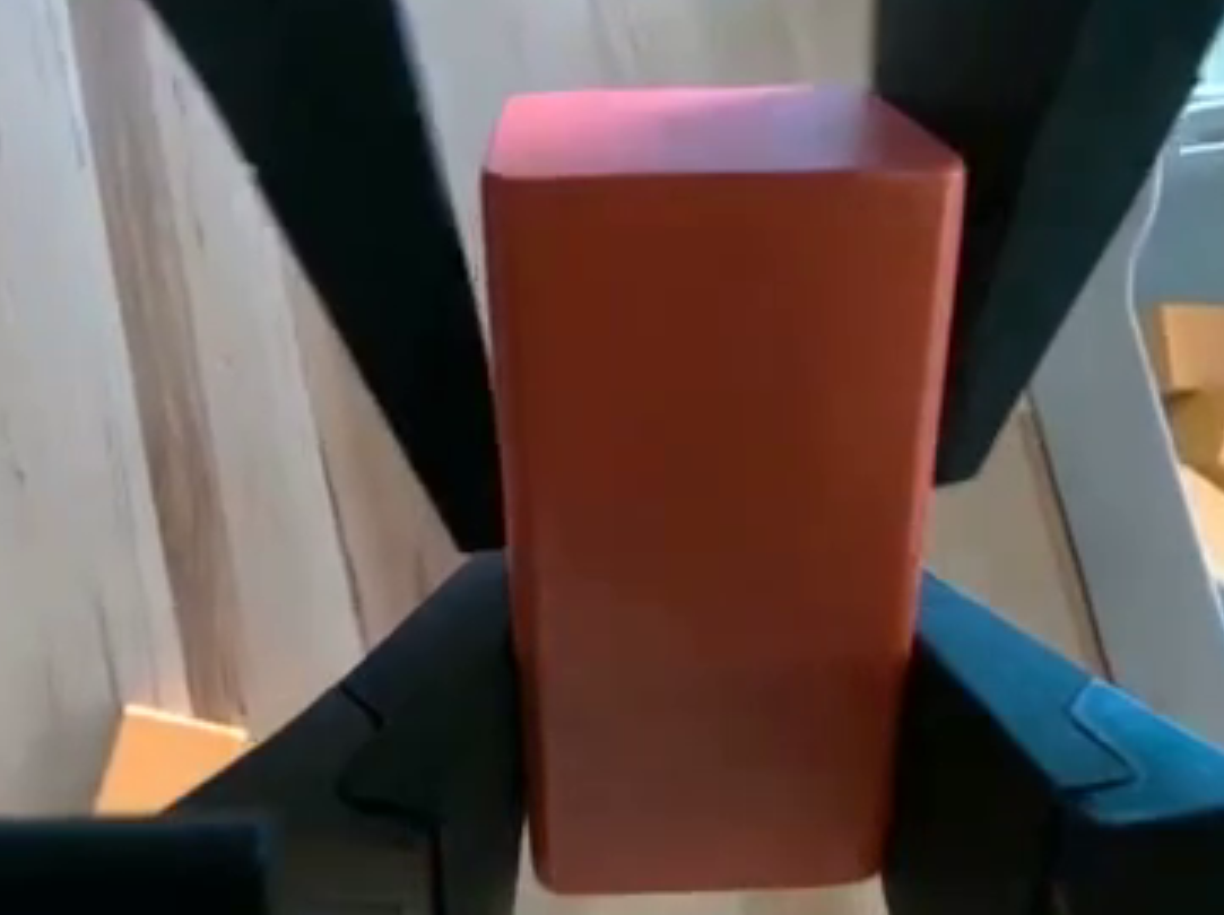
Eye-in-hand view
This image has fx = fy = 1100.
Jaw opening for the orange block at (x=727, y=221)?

2.8cm, roughly.

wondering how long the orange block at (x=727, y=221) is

Roughly 6.2cm at its longest.

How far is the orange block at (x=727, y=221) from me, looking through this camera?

Maybe 6.6cm.

